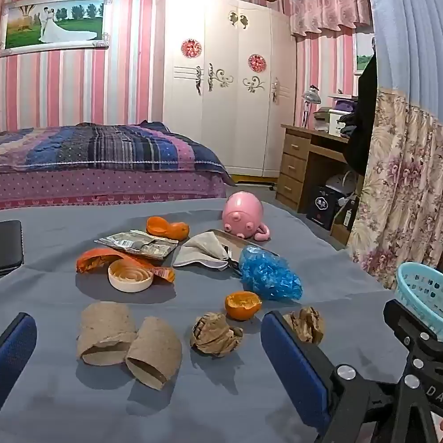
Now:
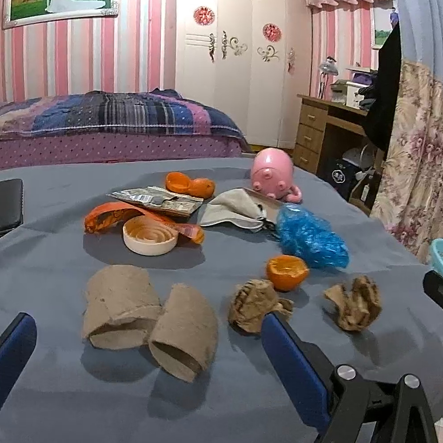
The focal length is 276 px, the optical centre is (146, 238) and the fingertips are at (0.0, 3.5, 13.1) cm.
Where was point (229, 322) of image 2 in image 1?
[191, 345]
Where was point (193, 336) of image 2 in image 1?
[160, 356]
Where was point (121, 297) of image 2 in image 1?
[106, 325]
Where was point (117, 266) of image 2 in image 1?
[103, 302]
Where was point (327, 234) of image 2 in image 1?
[283, 271]
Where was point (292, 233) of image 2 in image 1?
[251, 271]
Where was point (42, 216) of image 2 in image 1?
[41, 257]
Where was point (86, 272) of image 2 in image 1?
[79, 306]
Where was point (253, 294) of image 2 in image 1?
[207, 324]
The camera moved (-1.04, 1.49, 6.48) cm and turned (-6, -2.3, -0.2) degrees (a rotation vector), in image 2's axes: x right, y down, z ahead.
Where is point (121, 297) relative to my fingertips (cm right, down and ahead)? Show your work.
Match in image 1: (106, 325)
Lens distortion: small
Without the rotation = (106, 325) rotated by (6, 2.3, 0.2) degrees = (118, 294)
Parallax in x = 118 - 121 = -3 px, too small to triangulate
Depth ≈ 18.9 cm
Right of the camera = (x - centre x) × depth / focal length = (121 - 146) × 18.9 / 276 = -1.7 cm
Down from the camera = (y - centre y) × depth / focal length = (297 - 238) × 18.9 / 276 = 4.0 cm
Offset = (right, down, depth) - fingertips = (-1.7, 4.0, 18.9) - (0.0, 3.5, 13.1) = (-1.7, 0.5, 5.8) cm
Is that point where the fingertips would close? no
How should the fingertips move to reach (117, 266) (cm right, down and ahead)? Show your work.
Match in image 1: (103, 302)
Lens distortion: small
Without the rotation = (103, 302) rotated by (6, 2.3, 0.2) degrees = (115, 272)
Parallax in y = 272 - 266 = 6 px, too small to triangulate
Depth ≈ 21.8 cm
Right of the camera = (x - centre x) × depth / focal length = (117 - 146) × 21.8 / 276 = -2.3 cm
Down from the camera = (y - centre y) × depth / focal length = (266 - 238) × 21.8 / 276 = 2.2 cm
Offset = (right, down, depth) - fingertips = (-2.3, 2.2, 21.8) - (0.0, 3.5, 13.1) = (-2.3, -1.3, 8.7) cm
Is that point where the fingertips would close? no
